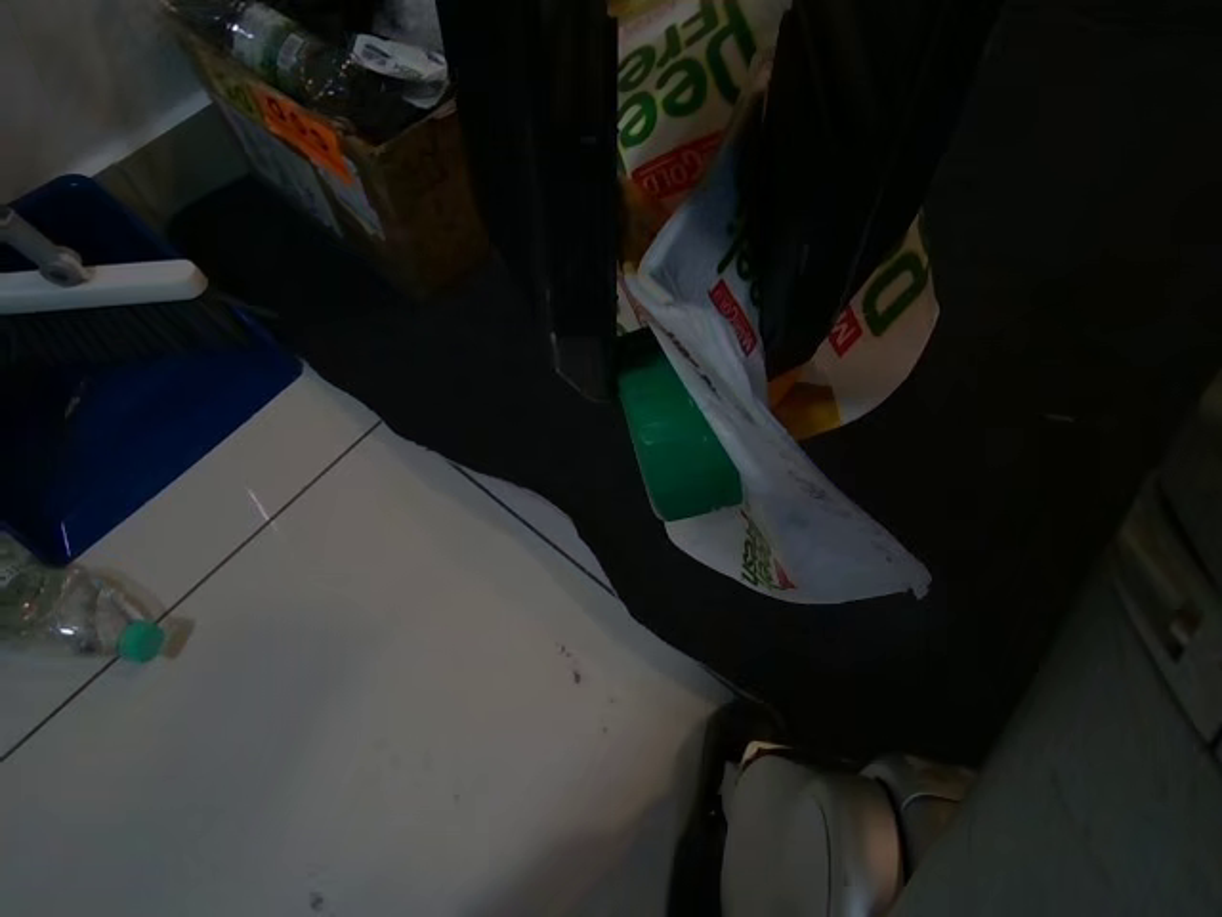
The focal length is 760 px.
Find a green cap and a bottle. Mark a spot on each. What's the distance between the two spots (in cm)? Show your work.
Green cap: pixel (142, 639), depth ≈ 55.4 cm
Bottle: pixel (62, 610), depth ≈ 57.3 cm
Offset in the image plane ≈ 7.5 cm
Depth offset = 57.3 - 55.4 = 1.9 cm
Total distance = sqrt(offset in the image plane^2 + depth offset^2) = sqrt(7.5^2 + 1.9^2) = 7.7 cm
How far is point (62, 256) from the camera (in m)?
0.61
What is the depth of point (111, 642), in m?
0.57
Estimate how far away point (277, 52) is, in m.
0.61
